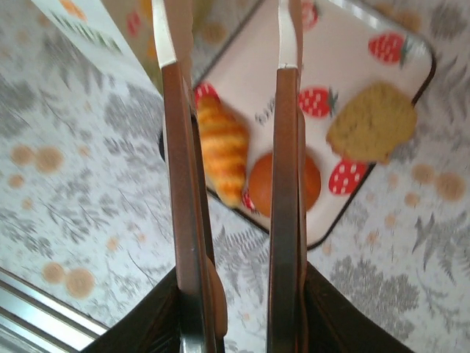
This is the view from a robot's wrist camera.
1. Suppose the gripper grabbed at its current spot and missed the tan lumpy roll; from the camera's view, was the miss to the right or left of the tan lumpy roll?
left
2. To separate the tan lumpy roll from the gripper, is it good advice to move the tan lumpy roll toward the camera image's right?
yes
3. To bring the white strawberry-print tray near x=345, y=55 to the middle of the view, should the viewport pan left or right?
right
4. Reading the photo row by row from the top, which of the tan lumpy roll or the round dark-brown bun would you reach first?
the tan lumpy roll
